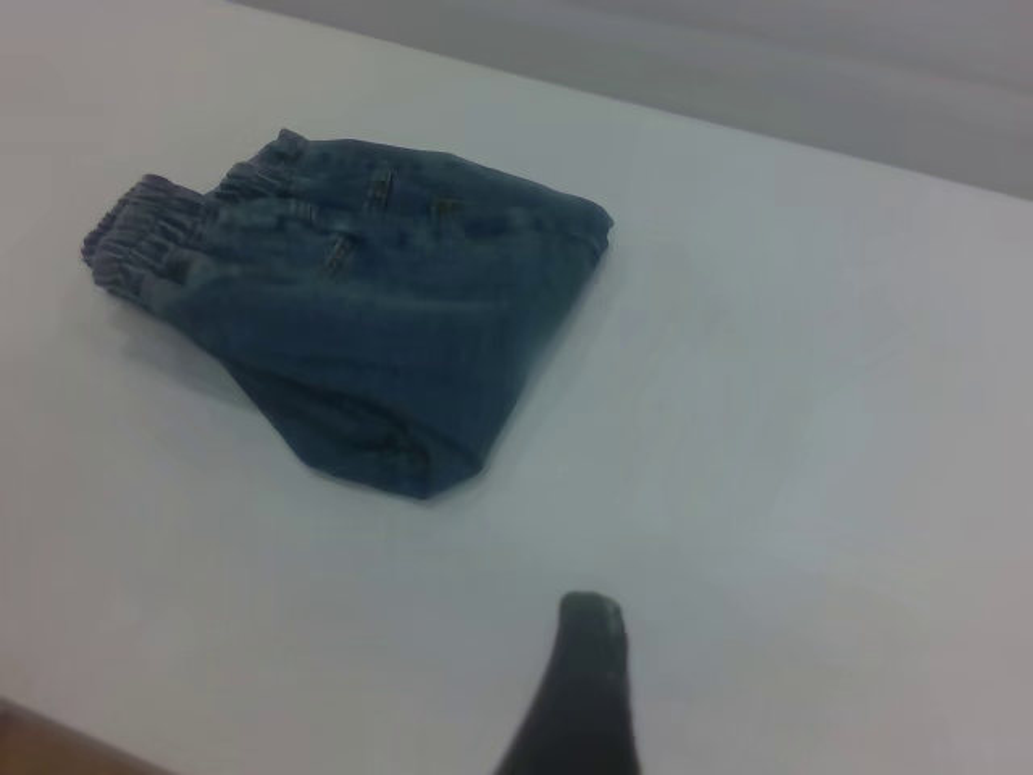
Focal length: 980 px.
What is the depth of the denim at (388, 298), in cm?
61.2
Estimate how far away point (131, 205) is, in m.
0.571
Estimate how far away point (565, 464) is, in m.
0.550
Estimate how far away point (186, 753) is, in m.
0.444
